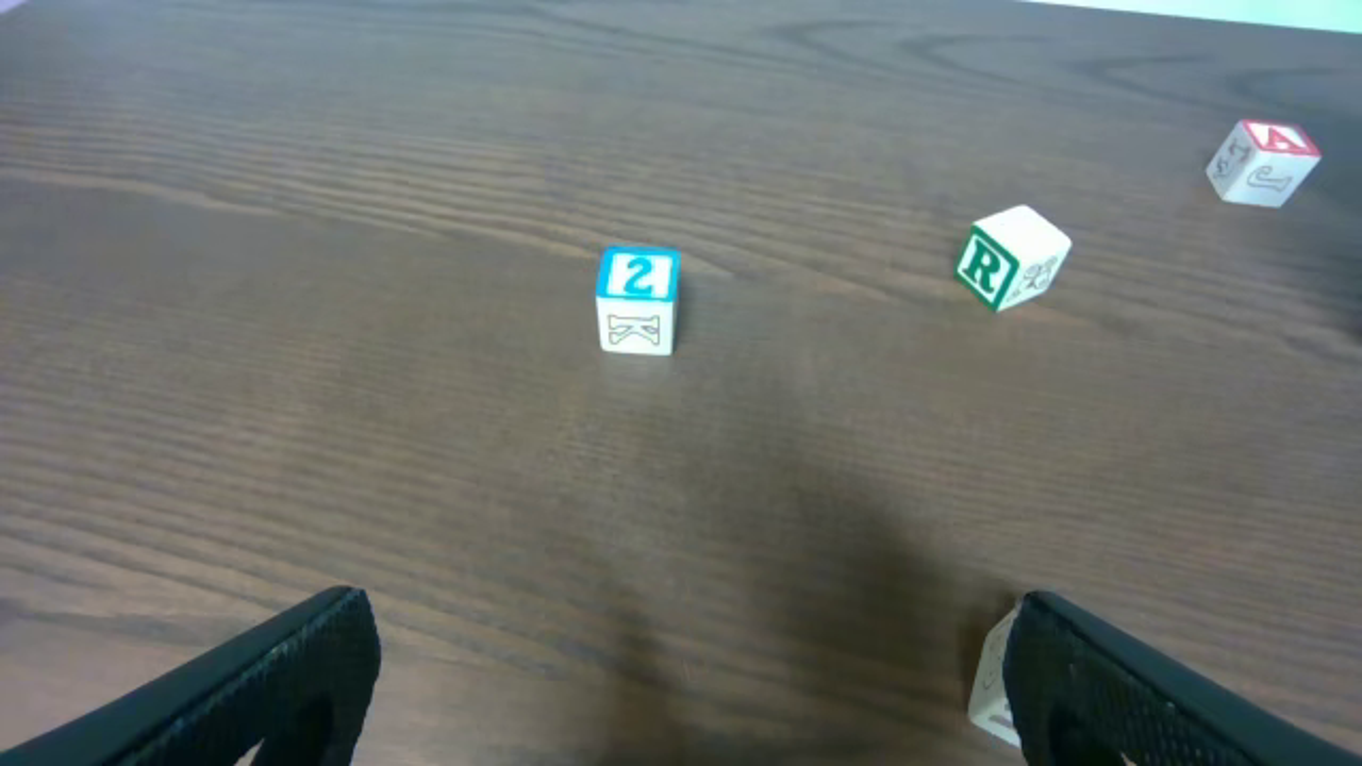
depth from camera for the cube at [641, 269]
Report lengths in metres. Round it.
About 0.26 metres from the camera.

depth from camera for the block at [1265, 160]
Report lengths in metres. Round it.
About 0.34 metres from the camera.

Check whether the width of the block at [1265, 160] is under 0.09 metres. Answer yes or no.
yes

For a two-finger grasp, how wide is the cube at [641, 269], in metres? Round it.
I'd say 0.03 metres.

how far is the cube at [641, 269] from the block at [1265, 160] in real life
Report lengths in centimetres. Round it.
~32 centimetres

